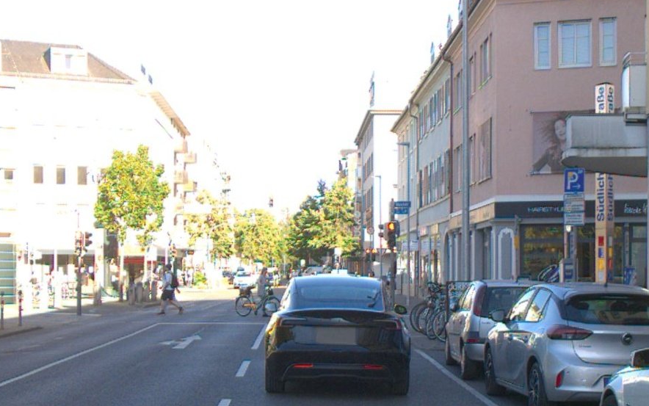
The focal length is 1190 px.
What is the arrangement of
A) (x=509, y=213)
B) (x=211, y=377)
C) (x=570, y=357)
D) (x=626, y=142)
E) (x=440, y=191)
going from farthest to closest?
(x=440, y=191)
(x=509, y=213)
(x=626, y=142)
(x=211, y=377)
(x=570, y=357)

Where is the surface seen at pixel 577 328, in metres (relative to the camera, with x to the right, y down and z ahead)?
(2.65, 1.25, 12.34)

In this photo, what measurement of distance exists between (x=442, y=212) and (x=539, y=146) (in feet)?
57.8

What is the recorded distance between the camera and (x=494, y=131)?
142ft

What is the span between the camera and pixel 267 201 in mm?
79918

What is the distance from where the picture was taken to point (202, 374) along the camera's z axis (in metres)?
17.6

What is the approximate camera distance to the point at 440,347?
920 inches

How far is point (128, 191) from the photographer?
2329 inches

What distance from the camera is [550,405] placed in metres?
12.4

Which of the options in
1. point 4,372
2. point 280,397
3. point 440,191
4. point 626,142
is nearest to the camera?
point 280,397

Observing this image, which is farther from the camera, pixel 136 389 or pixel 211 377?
pixel 211 377

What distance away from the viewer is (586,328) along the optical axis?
12.3m

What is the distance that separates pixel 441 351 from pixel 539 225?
813 inches

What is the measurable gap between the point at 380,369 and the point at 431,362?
6.04 meters

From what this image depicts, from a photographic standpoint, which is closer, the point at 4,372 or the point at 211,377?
the point at 211,377

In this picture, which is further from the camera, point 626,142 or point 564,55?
point 564,55

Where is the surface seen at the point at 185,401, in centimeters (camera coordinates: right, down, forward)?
(-163, 222, 1384)

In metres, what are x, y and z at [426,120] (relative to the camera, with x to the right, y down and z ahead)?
(5.68, -4.40, 66.69)

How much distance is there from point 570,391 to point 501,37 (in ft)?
105

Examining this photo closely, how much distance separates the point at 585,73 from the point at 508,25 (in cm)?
327

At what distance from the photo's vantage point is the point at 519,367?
1390 centimetres

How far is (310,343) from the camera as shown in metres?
14.1

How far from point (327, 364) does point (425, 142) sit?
53392 millimetres
